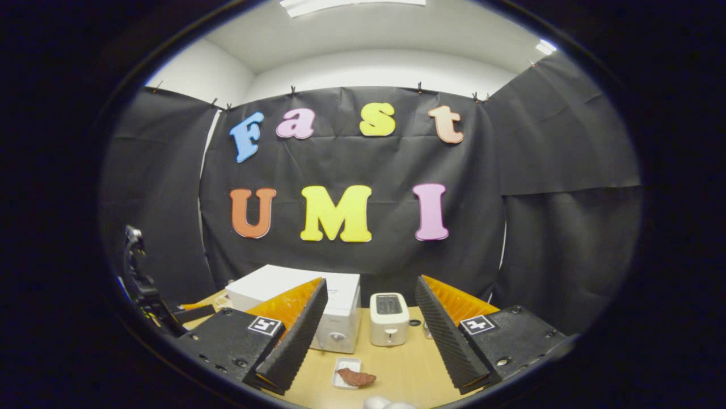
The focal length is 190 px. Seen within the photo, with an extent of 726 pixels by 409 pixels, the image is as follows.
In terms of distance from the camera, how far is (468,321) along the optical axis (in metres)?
0.065

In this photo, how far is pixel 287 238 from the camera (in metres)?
0.863

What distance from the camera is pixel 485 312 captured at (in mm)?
74

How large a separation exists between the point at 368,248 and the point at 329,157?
0.559 meters

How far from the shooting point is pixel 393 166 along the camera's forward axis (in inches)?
34.38

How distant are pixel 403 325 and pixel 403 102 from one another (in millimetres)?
1200

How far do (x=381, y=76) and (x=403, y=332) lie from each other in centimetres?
149.8

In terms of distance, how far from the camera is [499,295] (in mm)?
723

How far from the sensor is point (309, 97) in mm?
888

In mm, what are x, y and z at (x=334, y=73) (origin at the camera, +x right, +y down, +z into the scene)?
(-213, -1067, 903)

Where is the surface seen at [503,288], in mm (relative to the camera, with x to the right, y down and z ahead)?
(787, 512, 706)

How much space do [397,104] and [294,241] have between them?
1.033m

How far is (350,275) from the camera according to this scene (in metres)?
0.630

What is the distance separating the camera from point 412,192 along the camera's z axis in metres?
0.866

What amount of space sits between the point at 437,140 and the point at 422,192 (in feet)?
1.125

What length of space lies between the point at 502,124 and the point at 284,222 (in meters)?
1.339

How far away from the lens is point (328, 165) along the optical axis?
88.8 centimetres

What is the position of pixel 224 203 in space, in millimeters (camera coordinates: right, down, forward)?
(-853, -40, 860)
